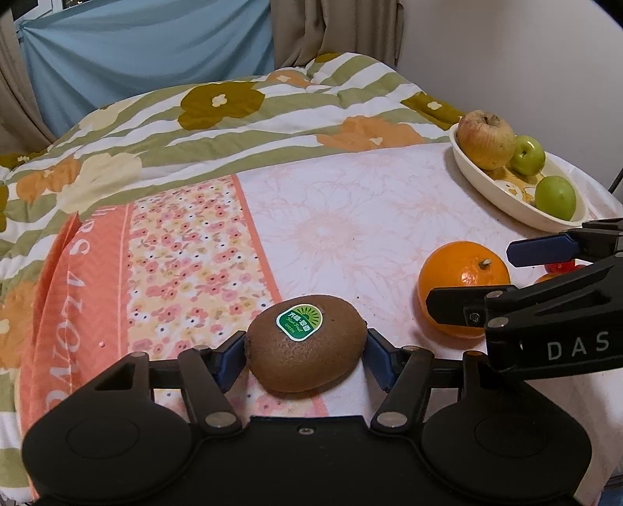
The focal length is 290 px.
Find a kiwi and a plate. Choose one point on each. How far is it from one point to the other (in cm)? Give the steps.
Kiwi: at (325, 352), depth ~ 12.5 cm
Plate: at (516, 188), depth ~ 26.5 cm
Gap in the image plane ~ 27.0 cm
Depth gap = 26.5 - 12.5 = 14.0 cm
Total distance = sqrt(gap in the image plane**2 + depth gap**2) = sqrt(27.0**2 + 14.0**2) = 30.4 cm
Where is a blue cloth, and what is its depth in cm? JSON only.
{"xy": [109, 62], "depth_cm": 79.3}
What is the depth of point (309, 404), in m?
0.144
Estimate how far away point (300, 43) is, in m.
0.941
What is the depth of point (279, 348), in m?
0.124
